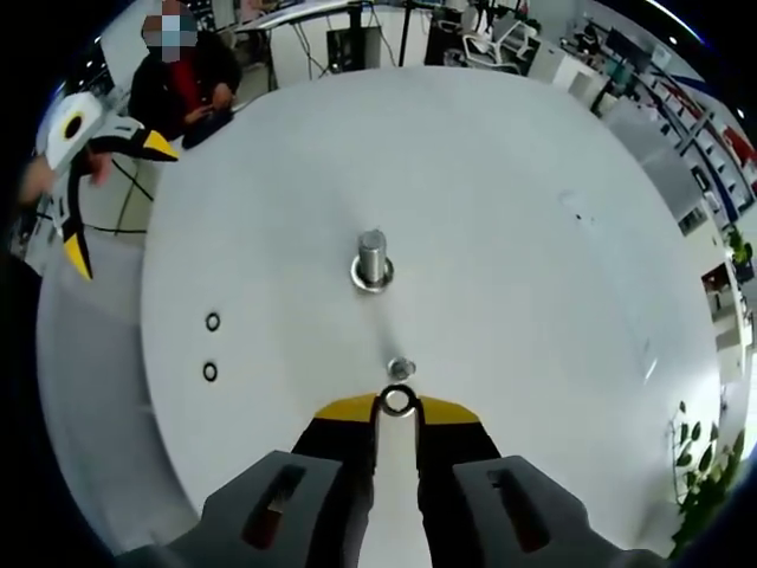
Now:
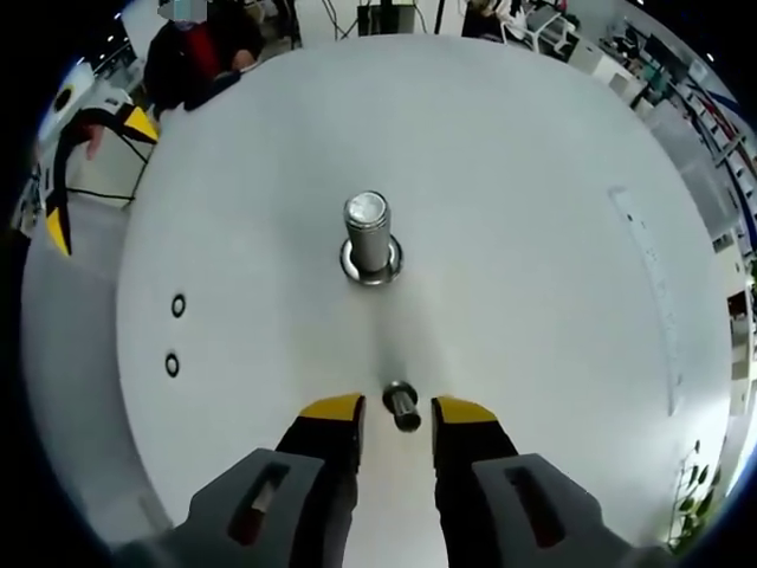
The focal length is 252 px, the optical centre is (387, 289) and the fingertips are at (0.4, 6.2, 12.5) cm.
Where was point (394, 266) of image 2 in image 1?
[388, 276]
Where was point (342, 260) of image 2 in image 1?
[350, 274]
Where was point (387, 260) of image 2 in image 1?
[383, 272]
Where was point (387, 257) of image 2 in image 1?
[383, 269]
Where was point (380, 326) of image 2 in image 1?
[382, 328]
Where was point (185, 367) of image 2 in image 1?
[222, 373]
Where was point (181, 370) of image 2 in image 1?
[219, 377]
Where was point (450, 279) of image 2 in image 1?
[430, 284]
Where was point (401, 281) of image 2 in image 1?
[395, 288]
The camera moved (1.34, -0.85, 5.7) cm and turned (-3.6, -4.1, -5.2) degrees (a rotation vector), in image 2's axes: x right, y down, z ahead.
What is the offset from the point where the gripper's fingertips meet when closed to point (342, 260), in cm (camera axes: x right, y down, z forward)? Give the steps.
In image 1: (350, 274)
Lens distortion: small
Corrected for the turn = (350, 274) rotated by (3.6, 4.1, 5.2) degrees = (370, 256)
Shift in x = 370 - 342 = 28 px
Pixels from centre = 370 - 387 = -17 px
Depth = (focal length × move right - pixels from centre × move ahead) / shift = (252 × 1.34 - (-17) × 5.7) / 28 = (337.68 - (-96.9)) / 28 = 434.58 / 28 = 15.5 cm
Right of the camera = (x - centre x) × depth / focal length = (342 - 387) × 15.5 / 252 = -2.8 cm
Down from the camera = (y - centre y) × depth / focal length = (260 - 289) × 15.5 / 252 = -1.8 cm
From the fingertips = (right, down, depth) - fingertips = (-2.8, -1.8, 15.5) - (0.4, 6.2, 12.5) = (-3.2, -8.0, 3.0) cm
Between the fingers? no
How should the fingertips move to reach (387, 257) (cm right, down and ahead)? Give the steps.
In image 1: (383, 269)
Lens distortion: too large to triangulate
Depth ≈ 13.1 cm
Right of the camera = (x - centre x) × depth / focal length = (387 - 387) × 13.1 / 252 = 0.0 cm
Down from the camera = (y - centre y) × depth / focal length = (257 - 289) × 13.1 / 252 = -1.7 cm
From the fingertips = (right, down, depth) - fingertips = (0.0, -1.7, 13.1) - (0.4, 6.2, 12.5) = (-0.4, -7.9, 0.6) cm
Between the fingers? no
